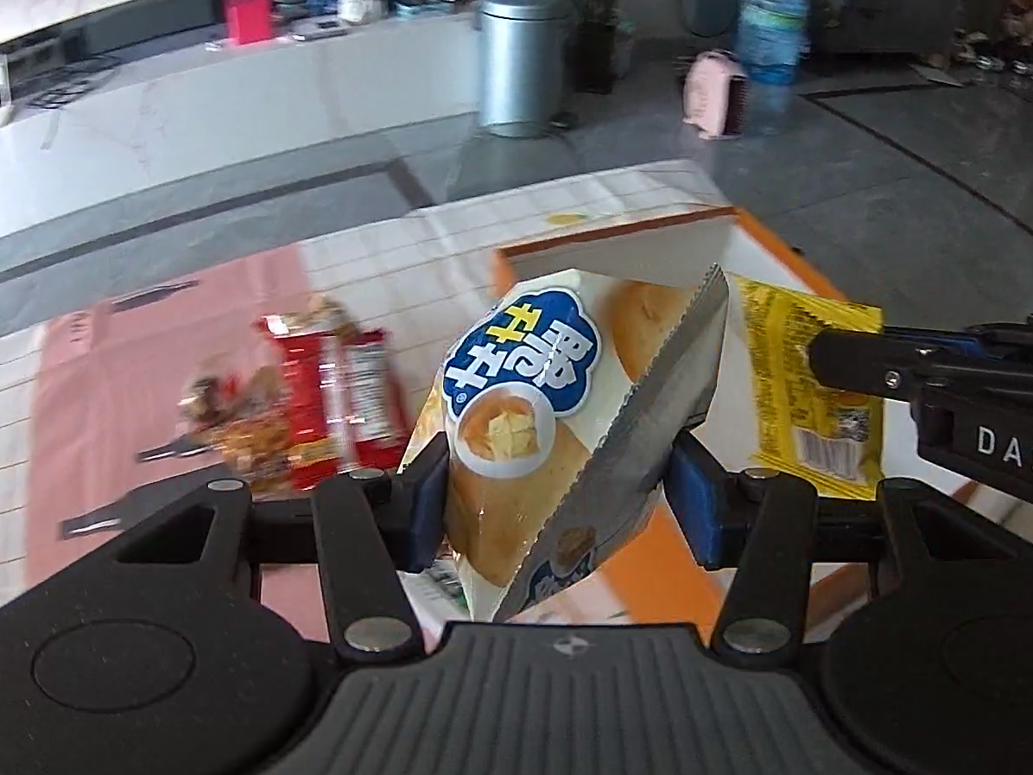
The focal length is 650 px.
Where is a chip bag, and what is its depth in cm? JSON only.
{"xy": [565, 401], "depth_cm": 13.1}
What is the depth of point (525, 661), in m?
0.06
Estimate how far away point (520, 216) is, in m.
0.69
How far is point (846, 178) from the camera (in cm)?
179.3
